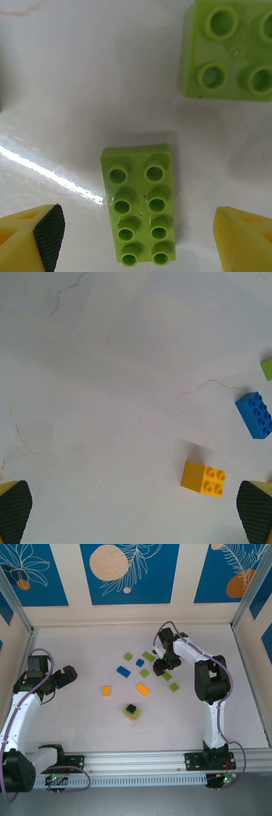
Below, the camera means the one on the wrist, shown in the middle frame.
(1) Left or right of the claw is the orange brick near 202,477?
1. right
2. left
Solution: 1.
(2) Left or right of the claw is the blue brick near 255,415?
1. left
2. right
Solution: 2.
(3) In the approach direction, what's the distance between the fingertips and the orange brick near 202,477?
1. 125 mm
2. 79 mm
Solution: 1.
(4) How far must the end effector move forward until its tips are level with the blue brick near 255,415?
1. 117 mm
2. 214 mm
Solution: 2.
